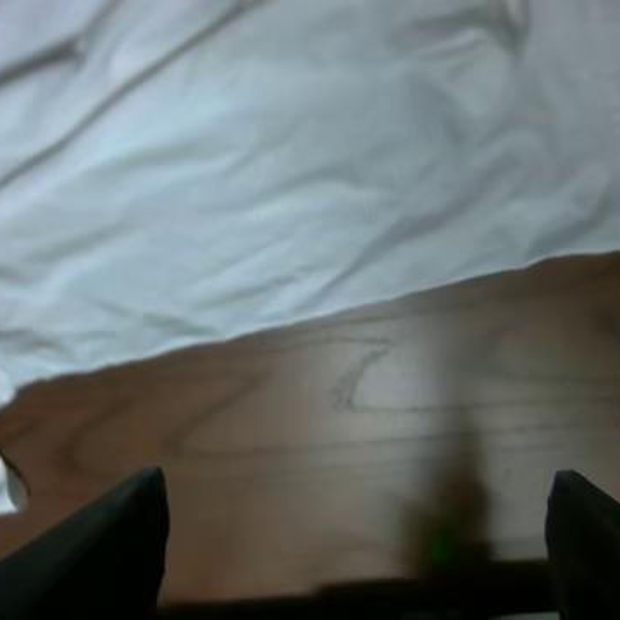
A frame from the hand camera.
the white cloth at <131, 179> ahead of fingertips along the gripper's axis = 27 centimetres.
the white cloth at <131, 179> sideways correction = Left 14 centimetres.
